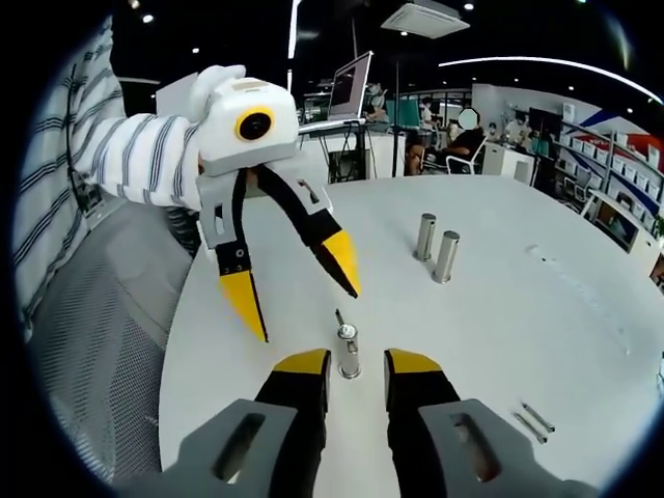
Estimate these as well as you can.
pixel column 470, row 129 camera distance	1812 millimetres
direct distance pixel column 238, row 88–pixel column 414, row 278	270 millimetres
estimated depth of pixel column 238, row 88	98 millimetres
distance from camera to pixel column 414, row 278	271 millimetres
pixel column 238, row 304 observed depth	128 millimetres
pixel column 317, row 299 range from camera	248 millimetres
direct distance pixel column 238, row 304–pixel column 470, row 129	2589 millimetres
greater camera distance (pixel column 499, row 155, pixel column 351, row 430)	pixel column 499, row 155
